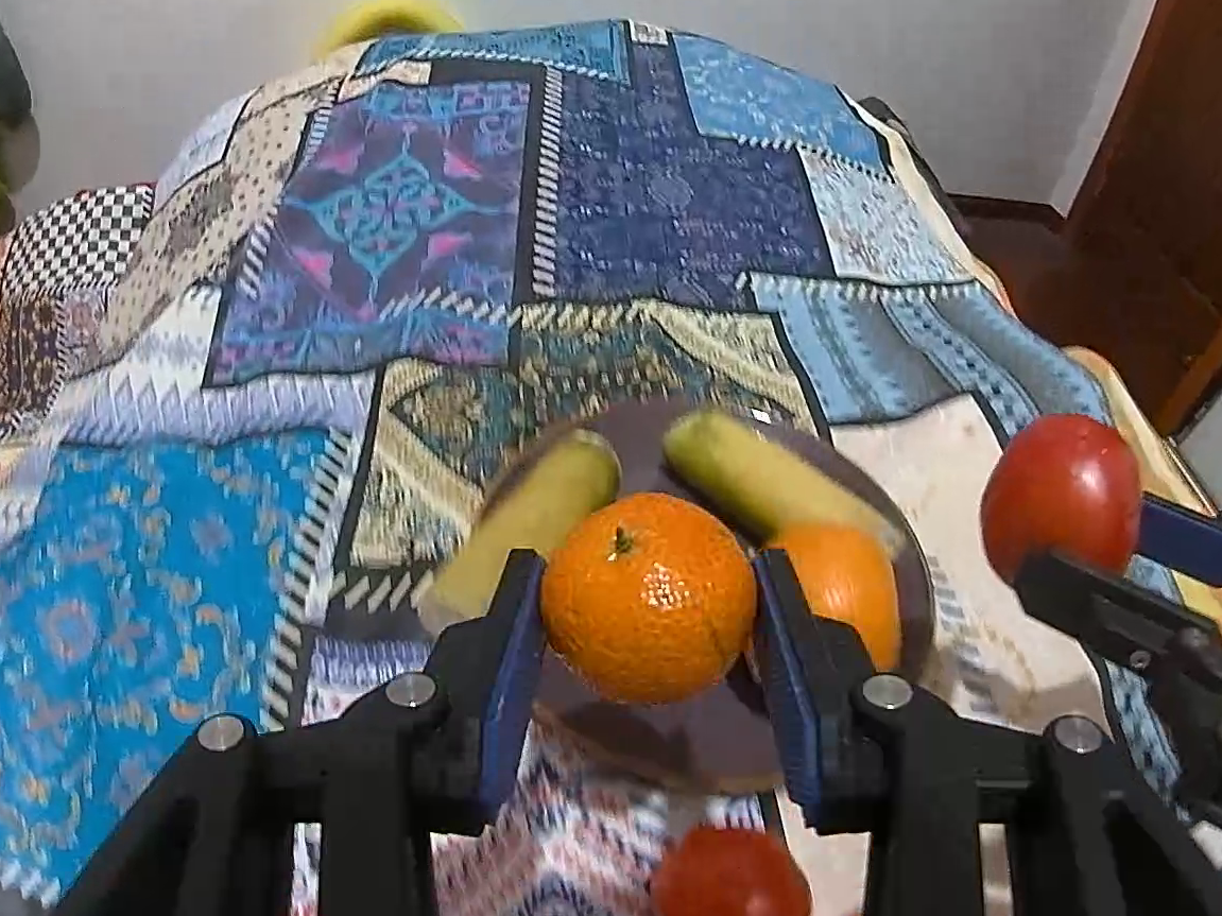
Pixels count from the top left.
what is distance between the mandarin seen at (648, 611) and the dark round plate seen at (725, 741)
About 5.7 inches
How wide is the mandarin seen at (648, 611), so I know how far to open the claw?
About 1.4 inches
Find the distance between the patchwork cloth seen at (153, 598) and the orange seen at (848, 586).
About 11.2 inches
